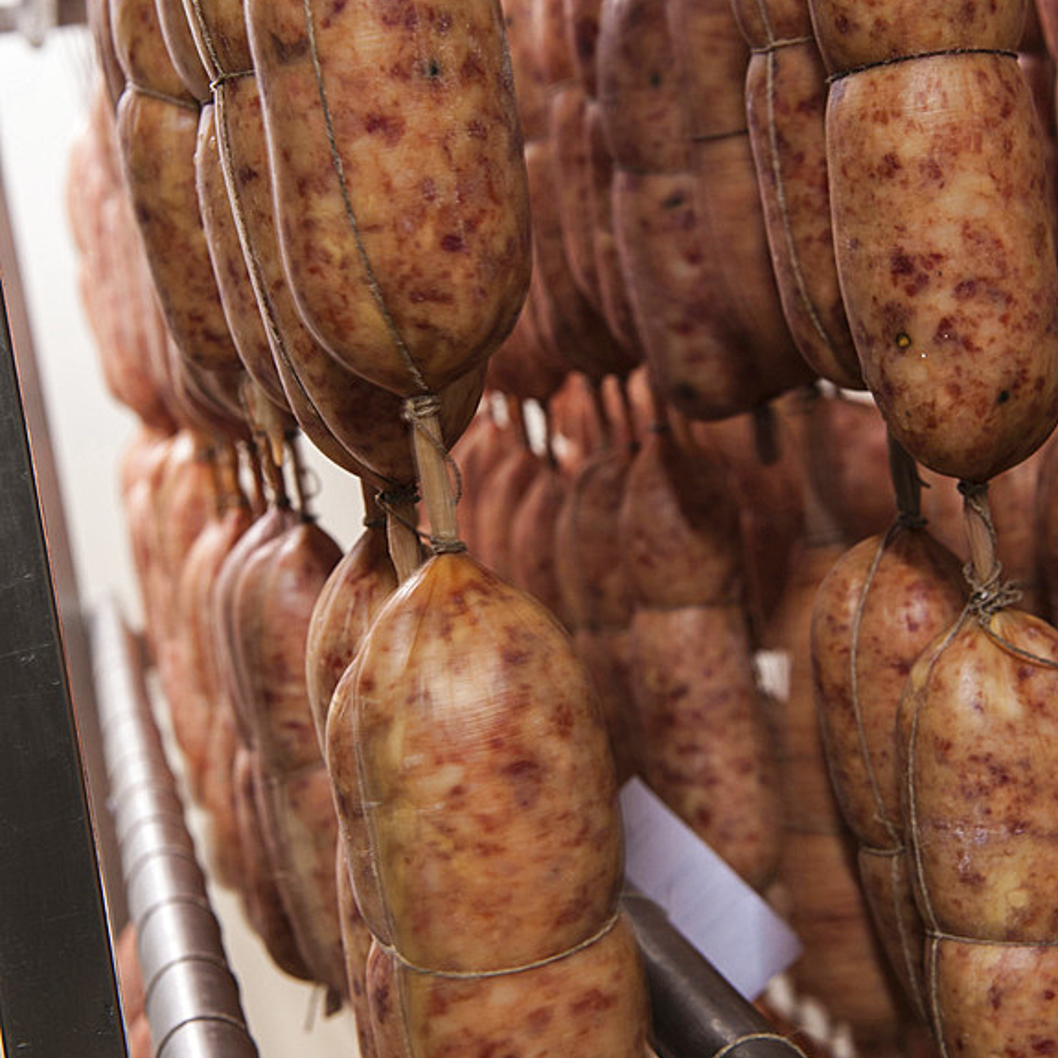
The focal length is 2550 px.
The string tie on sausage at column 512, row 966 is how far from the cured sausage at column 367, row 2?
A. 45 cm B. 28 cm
B. 28 cm

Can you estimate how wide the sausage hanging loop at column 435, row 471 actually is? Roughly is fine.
1 cm

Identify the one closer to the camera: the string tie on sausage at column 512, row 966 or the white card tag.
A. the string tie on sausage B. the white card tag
A. the string tie on sausage

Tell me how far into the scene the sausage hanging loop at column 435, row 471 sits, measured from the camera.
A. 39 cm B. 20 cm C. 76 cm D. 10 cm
C. 76 cm

